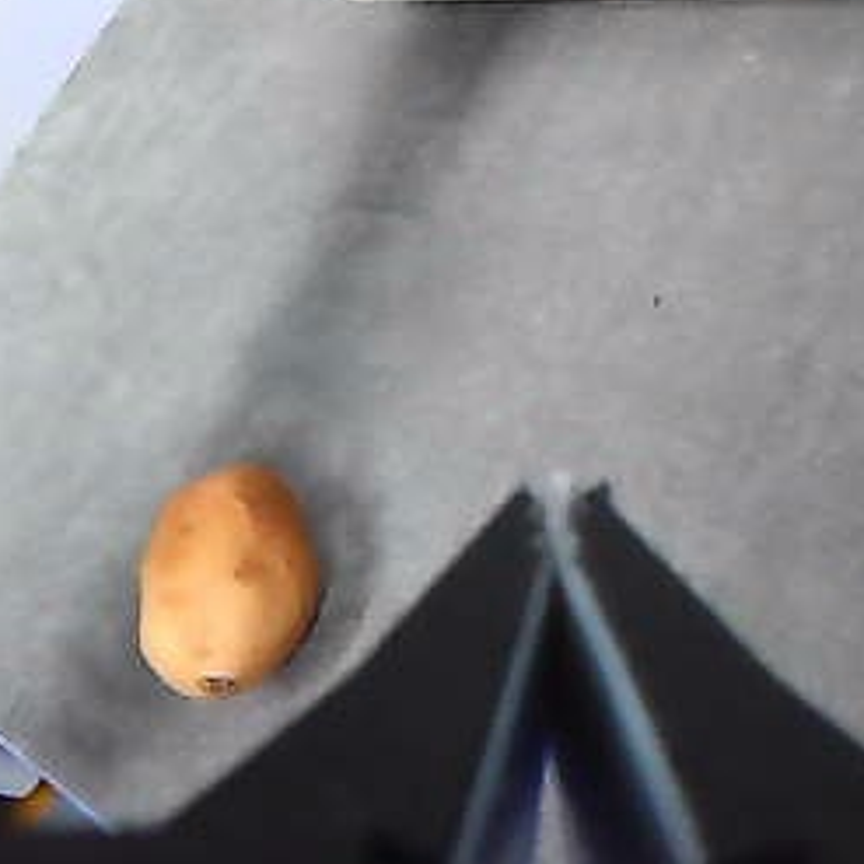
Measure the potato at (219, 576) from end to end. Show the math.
Actual size: about 7.7 cm
Edge pixels: (189, 487), (255, 683)
Size in the image = sqrt((255 - 189)^2 + (683 - 487)^2) = 207 px
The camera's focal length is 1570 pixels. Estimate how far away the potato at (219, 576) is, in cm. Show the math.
Depth = focal length * actual size / size in the image = 1570 * 7.7 / 207 = 58.4 cm
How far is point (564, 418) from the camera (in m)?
0.58
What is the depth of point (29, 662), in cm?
68.6
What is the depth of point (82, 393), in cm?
78.0
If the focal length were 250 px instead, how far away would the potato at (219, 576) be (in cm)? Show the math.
Depth = focal length * actual size / size in the image = 250 * 7.7 / 207 = 9.3 cm
